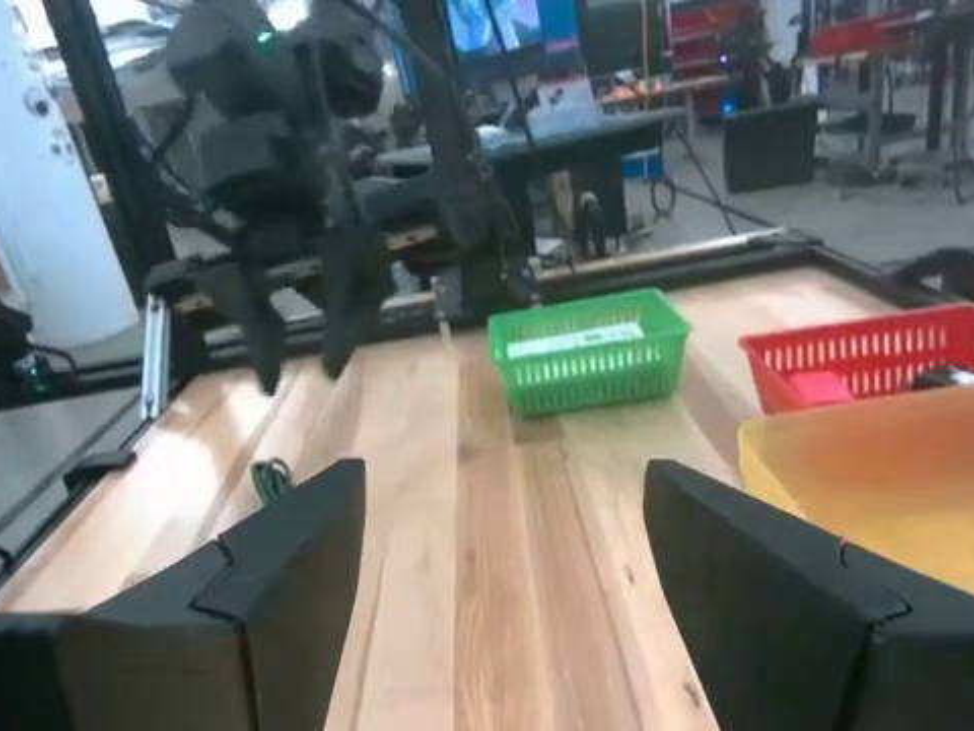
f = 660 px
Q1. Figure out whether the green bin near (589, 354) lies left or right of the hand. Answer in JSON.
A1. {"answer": "right"}

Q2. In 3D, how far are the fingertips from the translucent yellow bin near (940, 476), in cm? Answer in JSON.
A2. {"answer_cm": 34.1}

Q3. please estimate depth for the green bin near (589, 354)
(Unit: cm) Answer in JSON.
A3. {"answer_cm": 49.7}

